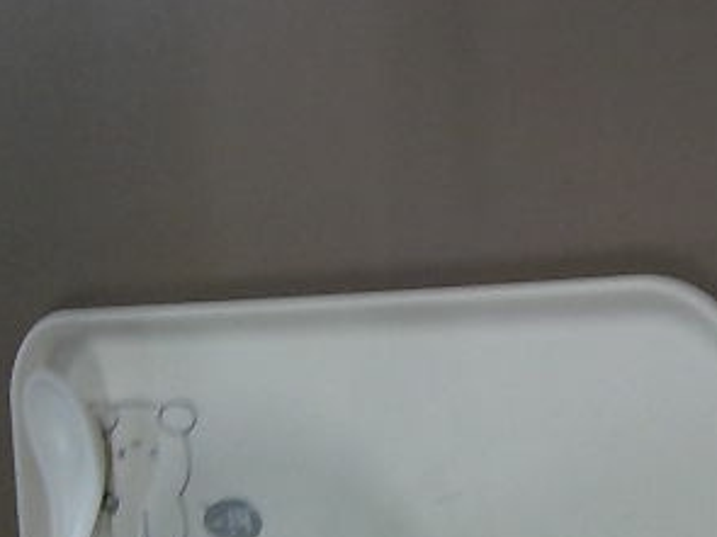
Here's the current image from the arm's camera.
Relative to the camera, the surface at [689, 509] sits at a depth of 32 cm.
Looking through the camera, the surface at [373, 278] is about 38 cm away.
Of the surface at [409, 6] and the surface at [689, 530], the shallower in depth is the surface at [689, 530].
